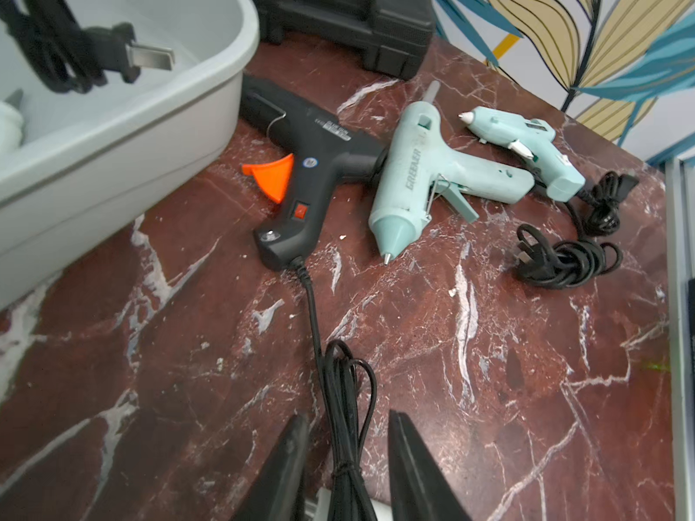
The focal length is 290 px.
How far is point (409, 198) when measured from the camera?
0.726 feet

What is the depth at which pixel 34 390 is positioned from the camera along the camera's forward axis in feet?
0.517

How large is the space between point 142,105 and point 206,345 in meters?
0.129

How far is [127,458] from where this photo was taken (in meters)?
0.154

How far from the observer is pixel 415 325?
0.222m

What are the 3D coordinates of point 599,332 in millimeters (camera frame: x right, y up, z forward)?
(222, -59, 257)

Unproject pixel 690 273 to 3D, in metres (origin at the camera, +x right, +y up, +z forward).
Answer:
(0.372, -0.013, 0.317)

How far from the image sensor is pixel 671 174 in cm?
40.3

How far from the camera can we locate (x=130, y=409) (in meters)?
0.163

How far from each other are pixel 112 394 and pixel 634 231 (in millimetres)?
499

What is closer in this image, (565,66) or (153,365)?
(153,365)

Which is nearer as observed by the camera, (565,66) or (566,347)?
(566,347)

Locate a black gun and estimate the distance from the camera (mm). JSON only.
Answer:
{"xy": [319, 167], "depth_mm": 228}

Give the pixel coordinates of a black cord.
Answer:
(314, 327)

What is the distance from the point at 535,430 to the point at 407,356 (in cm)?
10.2

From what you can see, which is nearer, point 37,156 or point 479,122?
point 37,156

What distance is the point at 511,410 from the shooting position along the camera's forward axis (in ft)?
0.689

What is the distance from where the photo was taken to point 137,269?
0.196 metres

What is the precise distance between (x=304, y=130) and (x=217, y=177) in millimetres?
81
